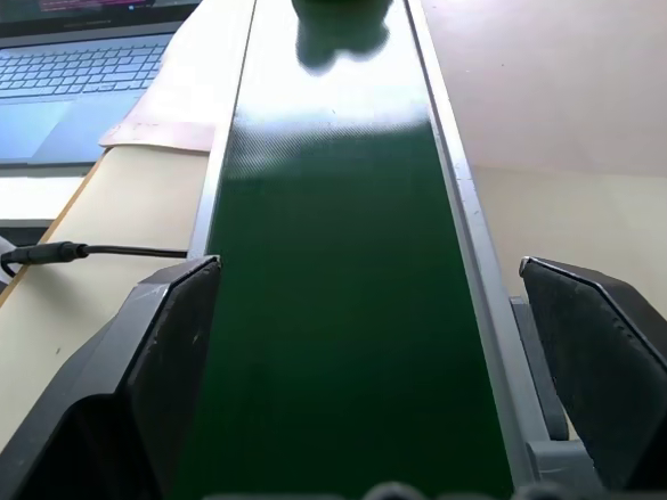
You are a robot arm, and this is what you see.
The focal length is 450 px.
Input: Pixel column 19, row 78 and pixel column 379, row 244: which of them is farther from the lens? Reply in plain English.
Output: Between pixel column 19, row 78 and pixel column 379, row 244, the object deeper in the scene is pixel column 19, row 78.
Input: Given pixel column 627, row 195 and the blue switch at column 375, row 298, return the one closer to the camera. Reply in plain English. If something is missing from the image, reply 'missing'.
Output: missing
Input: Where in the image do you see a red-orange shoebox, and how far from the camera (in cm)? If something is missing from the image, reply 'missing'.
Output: missing
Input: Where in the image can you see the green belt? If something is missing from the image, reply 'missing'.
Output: column 338, row 319
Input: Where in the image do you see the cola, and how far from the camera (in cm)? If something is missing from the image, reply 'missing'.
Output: missing
